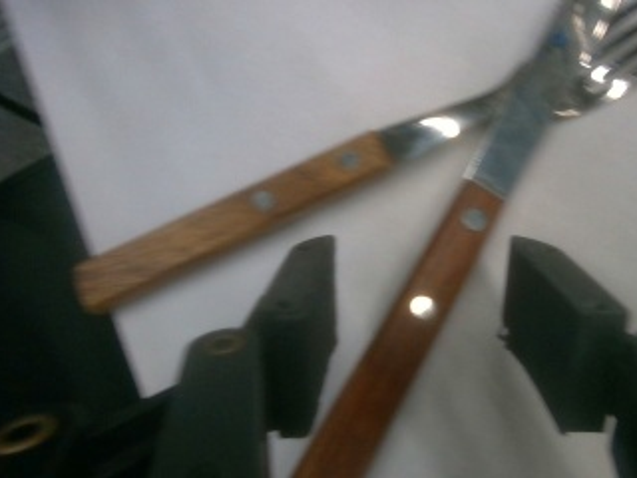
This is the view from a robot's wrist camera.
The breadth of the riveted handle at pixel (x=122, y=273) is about 1.4 centimetres.
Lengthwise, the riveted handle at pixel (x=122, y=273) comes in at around 9.8 centimetres.
